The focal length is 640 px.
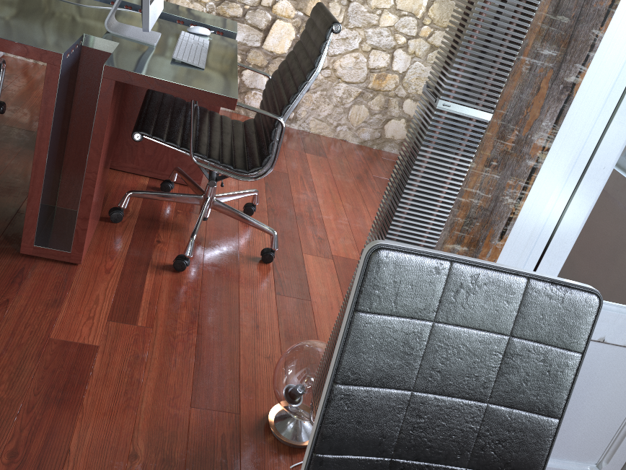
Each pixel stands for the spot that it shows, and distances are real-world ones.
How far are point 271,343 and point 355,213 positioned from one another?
1.31 meters

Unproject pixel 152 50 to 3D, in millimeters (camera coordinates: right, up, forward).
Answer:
(-571, 656, 2235)

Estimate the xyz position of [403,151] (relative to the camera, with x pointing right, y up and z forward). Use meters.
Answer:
(0.19, 0.17, 1.32)

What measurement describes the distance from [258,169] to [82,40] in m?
0.75

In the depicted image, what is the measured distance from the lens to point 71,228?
2.37 metres

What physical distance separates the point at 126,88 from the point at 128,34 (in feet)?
1.74

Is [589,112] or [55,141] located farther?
[55,141]

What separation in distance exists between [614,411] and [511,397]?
0.77 metres

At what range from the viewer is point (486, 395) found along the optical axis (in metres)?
1.10

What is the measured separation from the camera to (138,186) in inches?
115

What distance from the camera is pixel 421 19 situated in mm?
4047

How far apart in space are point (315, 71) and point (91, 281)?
106 cm

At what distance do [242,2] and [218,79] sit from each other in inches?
76.5

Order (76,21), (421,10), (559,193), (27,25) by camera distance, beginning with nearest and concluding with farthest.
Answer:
(559,193) < (27,25) < (76,21) < (421,10)

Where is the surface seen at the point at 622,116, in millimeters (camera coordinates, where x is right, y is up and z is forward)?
(623, 237, 1262)

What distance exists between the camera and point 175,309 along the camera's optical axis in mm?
2220

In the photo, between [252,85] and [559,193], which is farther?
[252,85]

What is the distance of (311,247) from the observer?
290cm

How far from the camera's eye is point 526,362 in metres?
1.09

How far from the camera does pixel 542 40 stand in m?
1.16

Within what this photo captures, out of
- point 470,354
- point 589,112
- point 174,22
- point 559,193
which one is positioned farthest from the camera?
point 174,22

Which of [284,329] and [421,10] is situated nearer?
[284,329]

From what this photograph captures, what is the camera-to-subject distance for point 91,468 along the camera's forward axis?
5.23 ft
